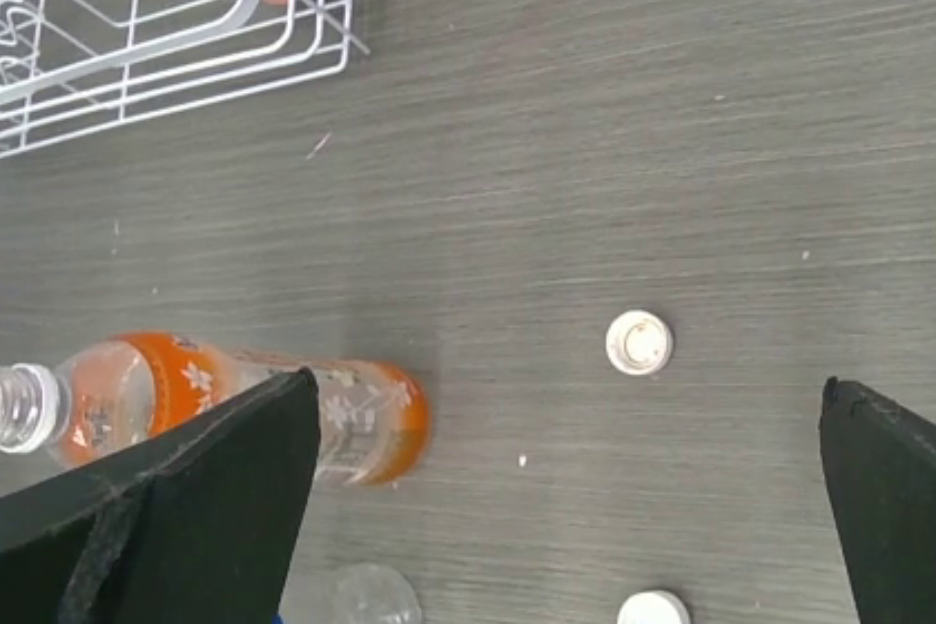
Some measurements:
After a vertical flip of this frame, where would the bottle at (x=137, y=384) appear: left or right?
Answer:
left
Taking x to grow rightward, would the offset dx = x_object - x_centre for the bottle at (x=137, y=384) be negative or positive?
Answer:
negative
